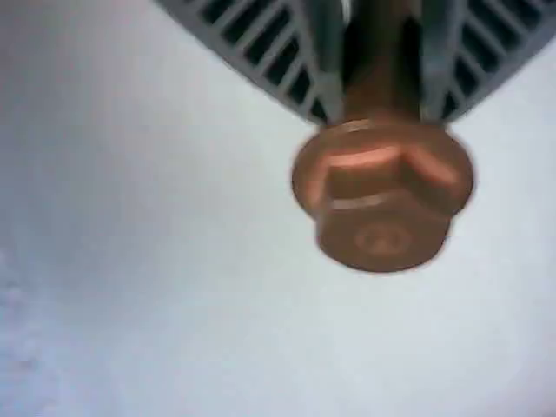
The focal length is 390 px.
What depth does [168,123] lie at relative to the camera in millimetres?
284

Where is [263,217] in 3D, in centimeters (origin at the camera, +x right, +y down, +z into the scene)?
(-1.0, 0.6, 27.9)

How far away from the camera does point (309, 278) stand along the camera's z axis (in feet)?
0.907

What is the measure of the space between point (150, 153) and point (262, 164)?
0.270 ft

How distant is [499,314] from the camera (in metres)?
0.264

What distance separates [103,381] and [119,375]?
13 mm

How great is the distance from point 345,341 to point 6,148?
28.4cm

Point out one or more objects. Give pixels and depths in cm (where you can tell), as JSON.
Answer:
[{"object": "white paper", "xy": [131, 261], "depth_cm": 28.7}, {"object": "copper bolt", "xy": [382, 195]}]

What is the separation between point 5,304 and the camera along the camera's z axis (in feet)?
0.967

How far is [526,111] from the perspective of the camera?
0.853 feet

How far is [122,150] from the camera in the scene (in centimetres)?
28.7

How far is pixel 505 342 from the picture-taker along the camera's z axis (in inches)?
10.38

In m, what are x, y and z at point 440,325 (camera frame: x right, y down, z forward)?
(0.110, 0.079, 0.267)

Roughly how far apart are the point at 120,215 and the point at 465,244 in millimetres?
243

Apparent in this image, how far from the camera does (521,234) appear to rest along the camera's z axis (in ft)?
0.858
